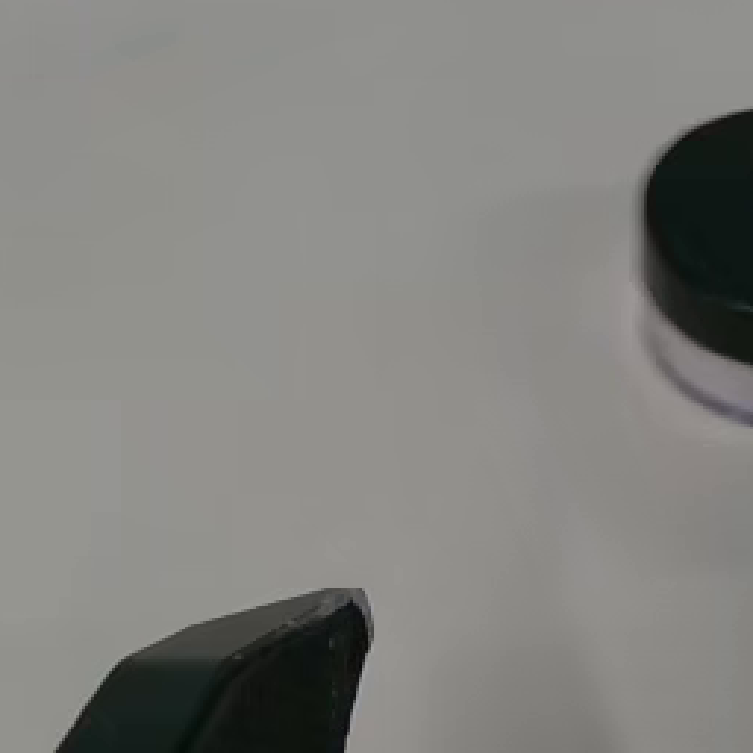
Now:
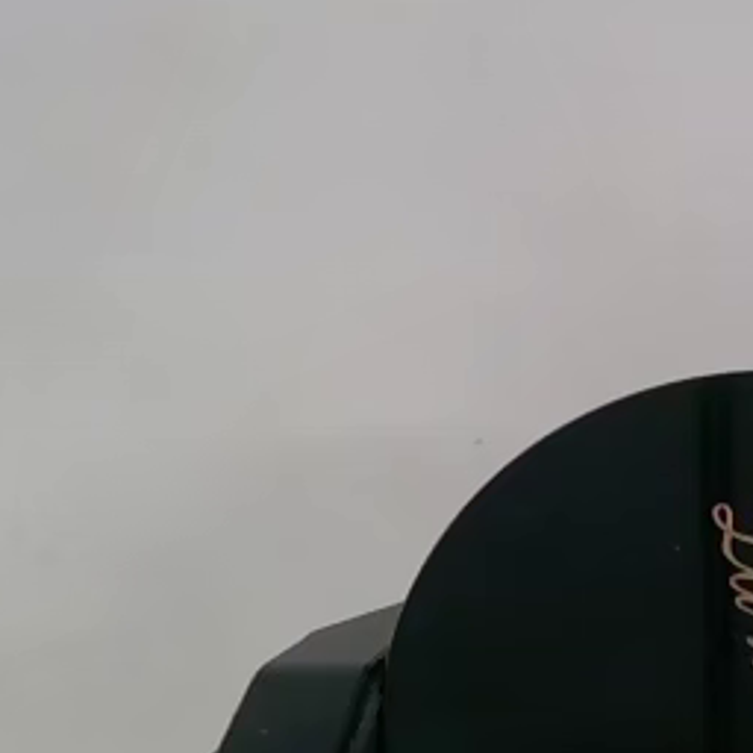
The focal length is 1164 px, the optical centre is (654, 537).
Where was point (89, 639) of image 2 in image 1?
[487, 311]
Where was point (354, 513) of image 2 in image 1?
[597, 246]
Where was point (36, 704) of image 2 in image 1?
[473, 339]
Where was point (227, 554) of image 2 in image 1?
[540, 270]
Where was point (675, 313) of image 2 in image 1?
hidden
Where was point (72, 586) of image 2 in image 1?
[466, 292]
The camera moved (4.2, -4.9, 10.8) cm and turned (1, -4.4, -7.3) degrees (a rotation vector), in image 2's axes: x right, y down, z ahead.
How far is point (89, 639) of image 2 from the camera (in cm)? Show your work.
Same point in image 1: (487, 311)
Lens distortion: small
With the camera's turn undone = (487, 311) rotated by (-1, 4.4, 7.3) degrees = (606, 320)
Parallax in x = 606 − 89 = 517 px
Pixels from centre = 606 − 654 = -48 px
Depth = (focal length × move right − pixels from centre × move ahead) ÷ parallax = (1164 × 4.2 − (-48) × 10.8) ÷ 517 = (4888.8 − (-518.4)) ÷ 517 = 5407.2 ÷ 517 = 10.5 cm
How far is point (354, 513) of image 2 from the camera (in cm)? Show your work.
Same point in image 1: (597, 246)
Lens distortion: small
With the camera's turn undone = (597, 246) rotated by (-1, 4.4, 7.3) degrees = (722, 268)
Parallax in x = 722 − 354 = 368 px
Pixels from centre = 722 − 654 = 68 px
Depth = (focal length × move right − pixels from centre × move ahead) ÷ parallax = (1164 × 4.2 − 68 × 10.8) ÷ 368 = (4888.8 − 734.4) ÷ 368 = 4154.4 ÷ 368 = 11.3 cm
